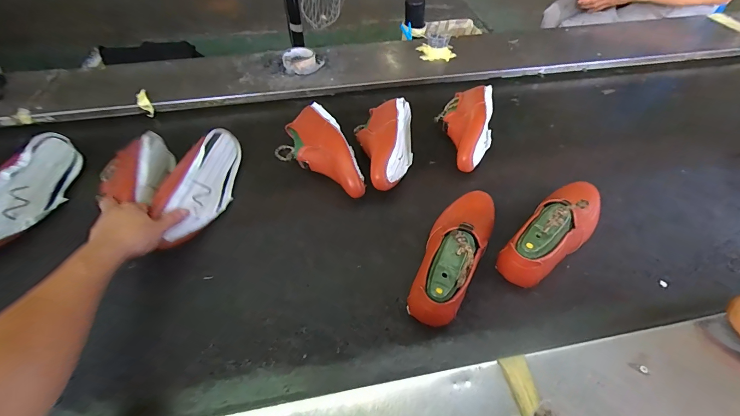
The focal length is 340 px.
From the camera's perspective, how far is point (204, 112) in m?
0.883

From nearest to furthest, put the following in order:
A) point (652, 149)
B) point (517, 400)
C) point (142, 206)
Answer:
1. point (517, 400)
2. point (142, 206)
3. point (652, 149)

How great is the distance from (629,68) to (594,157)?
446 millimetres

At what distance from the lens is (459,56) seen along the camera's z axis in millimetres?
998

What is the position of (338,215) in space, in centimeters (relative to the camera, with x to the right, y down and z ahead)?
(-5.7, 1.4, 62.8)

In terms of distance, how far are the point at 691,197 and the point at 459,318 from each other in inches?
22.33

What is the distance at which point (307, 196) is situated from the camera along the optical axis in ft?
2.202

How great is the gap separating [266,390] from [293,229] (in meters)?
0.267

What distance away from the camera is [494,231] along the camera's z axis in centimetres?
60.5

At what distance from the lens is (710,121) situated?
2.759 feet

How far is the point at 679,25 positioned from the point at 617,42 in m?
0.197

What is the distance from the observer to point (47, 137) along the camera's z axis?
0.724 meters

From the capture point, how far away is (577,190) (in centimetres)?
63.4

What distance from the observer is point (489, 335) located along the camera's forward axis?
49.8 cm

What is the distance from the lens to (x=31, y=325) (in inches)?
14.72

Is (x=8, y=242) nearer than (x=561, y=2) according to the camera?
Yes

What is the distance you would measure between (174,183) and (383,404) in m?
0.486

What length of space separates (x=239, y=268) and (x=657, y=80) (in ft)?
3.958

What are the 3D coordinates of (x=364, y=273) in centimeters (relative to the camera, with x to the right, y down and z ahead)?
(-0.9, 10.7, 56.3)

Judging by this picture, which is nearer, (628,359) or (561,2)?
(628,359)

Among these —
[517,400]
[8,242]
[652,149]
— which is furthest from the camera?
[652,149]

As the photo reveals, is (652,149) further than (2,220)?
Yes

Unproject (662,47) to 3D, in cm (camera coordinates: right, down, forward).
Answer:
(107.9, -59.4, 127.2)
